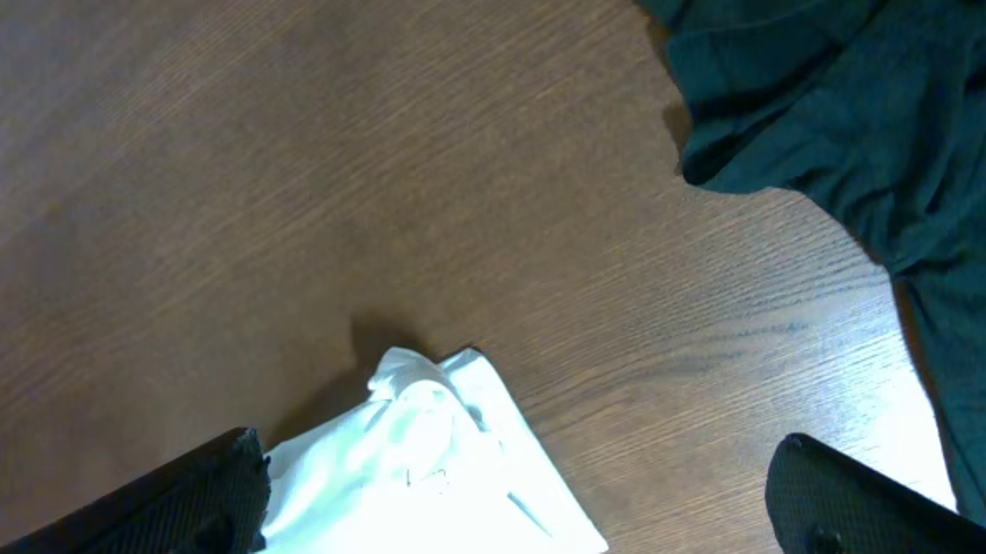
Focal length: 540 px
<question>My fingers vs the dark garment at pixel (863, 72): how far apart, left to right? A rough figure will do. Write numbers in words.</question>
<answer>Fifteen centimetres right</answer>
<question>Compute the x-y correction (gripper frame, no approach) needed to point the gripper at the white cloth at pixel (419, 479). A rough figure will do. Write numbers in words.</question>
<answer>Six centimetres left, seventeen centimetres down</answer>
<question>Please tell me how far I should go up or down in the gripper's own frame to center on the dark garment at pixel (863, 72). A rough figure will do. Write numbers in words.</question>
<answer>Five centimetres up</answer>
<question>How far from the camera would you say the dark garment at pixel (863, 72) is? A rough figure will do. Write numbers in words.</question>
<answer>Twenty-four centimetres</answer>
